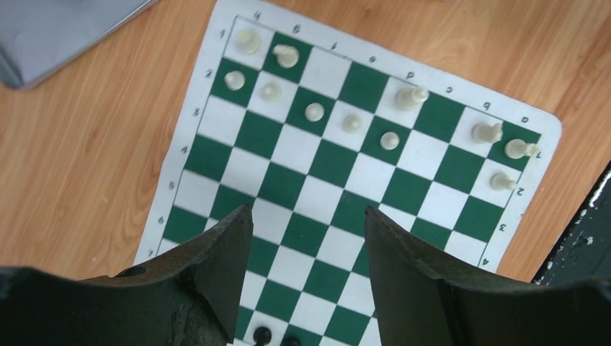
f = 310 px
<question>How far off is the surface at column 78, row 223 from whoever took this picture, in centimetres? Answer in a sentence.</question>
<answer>From where the picture was taken, the surface at column 78, row 223 is about 30.8 centimetres away.</answer>
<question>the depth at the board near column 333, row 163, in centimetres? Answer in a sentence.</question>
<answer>The range from the camera to the board near column 333, row 163 is 29.2 centimetres.</answer>
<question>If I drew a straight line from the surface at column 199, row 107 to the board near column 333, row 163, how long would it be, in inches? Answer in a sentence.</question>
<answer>The straight-line distance between the surface at column 199, row 107 and the board near column 333, row 163 is 5.3 inches.</answer>
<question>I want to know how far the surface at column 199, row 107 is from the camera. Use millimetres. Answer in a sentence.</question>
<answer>The range from the camera to the surface at column 199, row 107 is 289 millimetres.</answer>
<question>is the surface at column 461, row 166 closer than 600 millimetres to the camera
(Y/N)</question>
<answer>Y</answer>
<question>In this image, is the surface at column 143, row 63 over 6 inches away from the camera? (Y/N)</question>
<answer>Y</answer>
